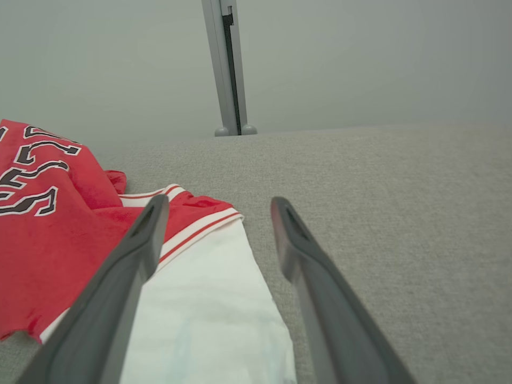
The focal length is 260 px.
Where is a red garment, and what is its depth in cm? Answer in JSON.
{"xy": [40, 216], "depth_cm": 19.6}
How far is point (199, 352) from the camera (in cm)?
15.1
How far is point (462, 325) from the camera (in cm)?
14.3
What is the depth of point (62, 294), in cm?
16.9
